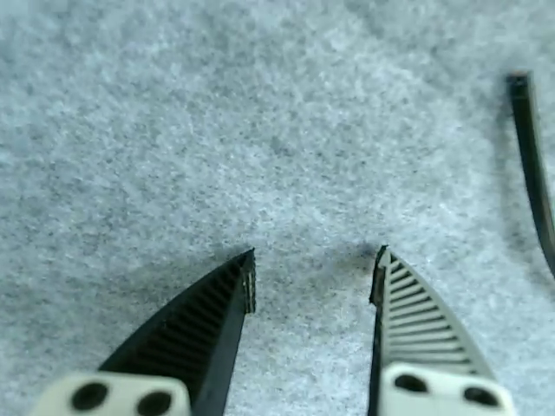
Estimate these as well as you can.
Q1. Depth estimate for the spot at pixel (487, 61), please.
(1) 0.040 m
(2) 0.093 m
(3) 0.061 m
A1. (2) 0.093 m

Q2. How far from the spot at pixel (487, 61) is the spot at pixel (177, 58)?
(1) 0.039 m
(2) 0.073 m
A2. (2) 0.073 m

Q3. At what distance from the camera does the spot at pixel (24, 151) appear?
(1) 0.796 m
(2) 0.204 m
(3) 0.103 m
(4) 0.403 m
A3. (3) 0.103 m

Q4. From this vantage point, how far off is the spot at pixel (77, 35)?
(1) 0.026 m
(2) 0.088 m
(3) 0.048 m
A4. (2) 0.088 m

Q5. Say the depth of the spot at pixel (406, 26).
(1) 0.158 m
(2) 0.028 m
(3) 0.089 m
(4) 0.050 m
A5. (3) 0.089 m

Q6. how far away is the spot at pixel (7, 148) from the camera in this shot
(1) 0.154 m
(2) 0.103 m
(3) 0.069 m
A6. (2) 0.103 m

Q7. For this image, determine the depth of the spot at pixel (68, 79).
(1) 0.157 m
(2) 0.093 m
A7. (2) 0.093 m

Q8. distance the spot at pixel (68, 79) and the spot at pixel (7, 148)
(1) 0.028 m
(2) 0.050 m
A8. (1) 0.028 m

